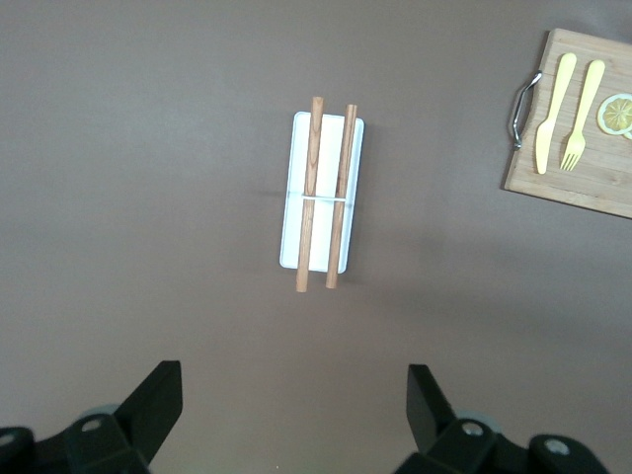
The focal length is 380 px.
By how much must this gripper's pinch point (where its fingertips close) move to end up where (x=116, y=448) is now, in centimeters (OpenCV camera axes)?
(-4.2, -0.8, -6.6)

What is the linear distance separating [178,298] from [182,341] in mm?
73

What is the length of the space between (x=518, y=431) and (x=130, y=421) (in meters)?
0.74

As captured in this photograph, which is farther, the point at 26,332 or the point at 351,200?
the point at 26,332

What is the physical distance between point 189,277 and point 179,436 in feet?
0.94

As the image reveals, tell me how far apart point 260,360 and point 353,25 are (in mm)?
547

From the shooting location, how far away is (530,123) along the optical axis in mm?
573

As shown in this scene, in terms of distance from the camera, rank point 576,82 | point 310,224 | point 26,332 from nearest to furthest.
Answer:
point 310,224, point 576,82, point 26,332

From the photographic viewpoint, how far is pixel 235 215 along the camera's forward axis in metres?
0.60

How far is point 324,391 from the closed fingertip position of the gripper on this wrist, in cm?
52.4

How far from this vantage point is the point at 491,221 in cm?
60.7

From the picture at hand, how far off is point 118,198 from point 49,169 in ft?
0.38

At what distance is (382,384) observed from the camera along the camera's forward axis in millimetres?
649

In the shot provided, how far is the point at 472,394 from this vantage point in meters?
0.65

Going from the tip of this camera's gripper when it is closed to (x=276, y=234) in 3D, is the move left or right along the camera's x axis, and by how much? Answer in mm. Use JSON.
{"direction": "left", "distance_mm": 58}

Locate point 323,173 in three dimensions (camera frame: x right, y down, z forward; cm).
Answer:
(0.6, -9.7, 54.6)

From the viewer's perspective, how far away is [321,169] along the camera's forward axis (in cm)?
54.9

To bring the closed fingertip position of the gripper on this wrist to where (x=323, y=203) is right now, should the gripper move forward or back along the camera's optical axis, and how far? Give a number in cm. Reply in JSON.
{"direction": "forward", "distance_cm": 37.1}

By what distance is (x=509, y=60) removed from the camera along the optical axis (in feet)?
1.87

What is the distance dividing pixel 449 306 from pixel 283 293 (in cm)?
27.3

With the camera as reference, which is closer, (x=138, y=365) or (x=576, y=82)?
(x=576, y=82)

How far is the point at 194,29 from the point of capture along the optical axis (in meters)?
0.56

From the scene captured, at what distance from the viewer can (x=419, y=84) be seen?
575 mm

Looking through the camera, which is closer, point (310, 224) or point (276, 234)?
point (310, 224)

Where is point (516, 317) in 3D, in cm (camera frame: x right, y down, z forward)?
(32.8, 12.7, 63.1)

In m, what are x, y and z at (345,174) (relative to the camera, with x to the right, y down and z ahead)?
(0.033, -0.086, 0.493)

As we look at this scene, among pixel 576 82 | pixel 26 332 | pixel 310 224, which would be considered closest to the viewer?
pixel 310 224
